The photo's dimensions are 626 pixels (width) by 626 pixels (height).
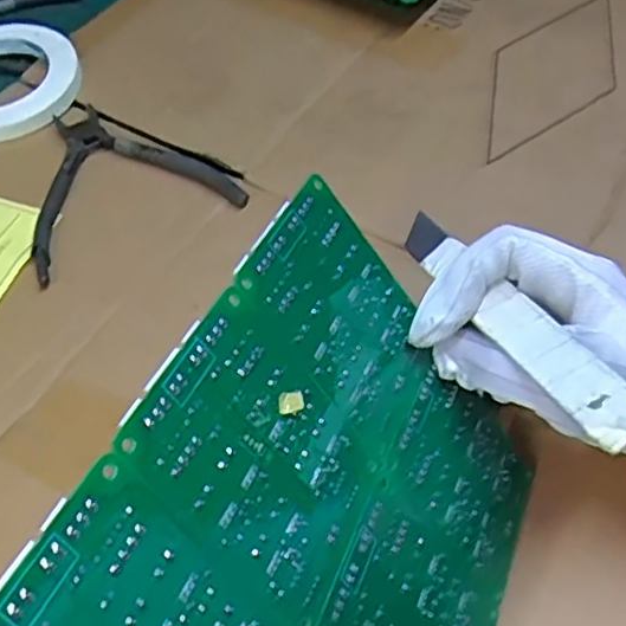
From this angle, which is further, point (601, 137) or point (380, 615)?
point (601, 137)

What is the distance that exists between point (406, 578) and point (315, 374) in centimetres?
8.1

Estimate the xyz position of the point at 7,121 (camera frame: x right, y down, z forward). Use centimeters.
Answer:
(-20.5, -12.8, 50.2)

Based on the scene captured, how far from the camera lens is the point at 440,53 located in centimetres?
55.3

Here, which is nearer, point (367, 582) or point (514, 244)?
point (367, 582)

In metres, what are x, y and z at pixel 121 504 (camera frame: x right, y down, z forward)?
(-0.049, 0.049, 0.194)

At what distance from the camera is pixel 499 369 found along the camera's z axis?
0.290 m

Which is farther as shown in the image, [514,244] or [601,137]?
[601,137]

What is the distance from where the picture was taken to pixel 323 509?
0.246 m

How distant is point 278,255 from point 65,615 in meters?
0.132

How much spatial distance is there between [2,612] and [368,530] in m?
0.128

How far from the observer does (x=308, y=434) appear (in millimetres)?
248

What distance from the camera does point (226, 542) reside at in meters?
0.215

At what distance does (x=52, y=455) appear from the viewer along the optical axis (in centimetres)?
36.5

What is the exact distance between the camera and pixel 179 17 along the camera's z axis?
1.830ft

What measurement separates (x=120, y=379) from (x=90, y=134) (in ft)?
0.639

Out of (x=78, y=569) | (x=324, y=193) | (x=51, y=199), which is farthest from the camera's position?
(x=51, y=199)

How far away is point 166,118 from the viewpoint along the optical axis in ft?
1.693

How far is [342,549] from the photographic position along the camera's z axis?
248mm

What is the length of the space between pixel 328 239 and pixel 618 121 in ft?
1.030

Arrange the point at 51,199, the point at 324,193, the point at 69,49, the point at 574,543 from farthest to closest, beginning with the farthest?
1. the point at 69,49
2. the point at 51,199
3. the point at 574,543
4. the point at 324,193

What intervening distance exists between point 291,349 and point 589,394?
10.4 centimetres

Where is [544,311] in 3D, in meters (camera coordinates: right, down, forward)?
(0.087, 0.000, 0.285)
